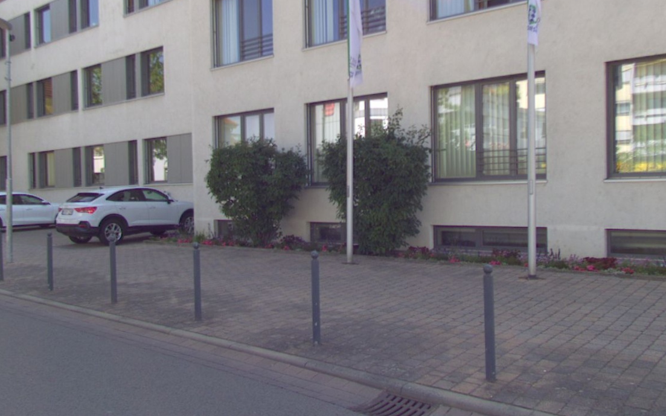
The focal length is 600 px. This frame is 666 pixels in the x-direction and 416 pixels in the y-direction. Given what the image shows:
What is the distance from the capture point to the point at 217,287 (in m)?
9.31

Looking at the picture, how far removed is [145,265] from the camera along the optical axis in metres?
12.1

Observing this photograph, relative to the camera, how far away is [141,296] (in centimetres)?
868

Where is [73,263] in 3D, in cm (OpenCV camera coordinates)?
(-565, 118, 1293)

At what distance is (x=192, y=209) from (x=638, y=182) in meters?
12.3

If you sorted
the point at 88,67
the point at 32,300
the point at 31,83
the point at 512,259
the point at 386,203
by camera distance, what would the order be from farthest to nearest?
the point at 31,83 → the point at 88,67 → the point at 386,203 → the point at 512,259 → the point at 32,300

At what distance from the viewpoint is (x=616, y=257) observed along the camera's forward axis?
969 cm

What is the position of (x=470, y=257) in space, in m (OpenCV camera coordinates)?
(2.44, 0.85, 10.87)

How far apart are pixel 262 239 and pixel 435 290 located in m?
6.36

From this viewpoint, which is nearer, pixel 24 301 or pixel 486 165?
pixel 24 301

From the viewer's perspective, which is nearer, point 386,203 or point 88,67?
point 386,203

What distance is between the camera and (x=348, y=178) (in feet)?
36.0

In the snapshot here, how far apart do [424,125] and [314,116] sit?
4.09 meters

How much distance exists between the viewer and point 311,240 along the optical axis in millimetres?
14641

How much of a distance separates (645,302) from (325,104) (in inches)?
340

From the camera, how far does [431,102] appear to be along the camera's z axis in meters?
12.5

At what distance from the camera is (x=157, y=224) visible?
56.2ft

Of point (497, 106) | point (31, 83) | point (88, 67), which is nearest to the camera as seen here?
point (497, 106)

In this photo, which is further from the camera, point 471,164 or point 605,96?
point 471,164

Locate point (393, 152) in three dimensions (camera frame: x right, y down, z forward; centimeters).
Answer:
(111, -99, 1109)

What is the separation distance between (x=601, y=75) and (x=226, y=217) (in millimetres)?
8162

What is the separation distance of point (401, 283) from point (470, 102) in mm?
4896

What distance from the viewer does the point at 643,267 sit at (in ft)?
30.4
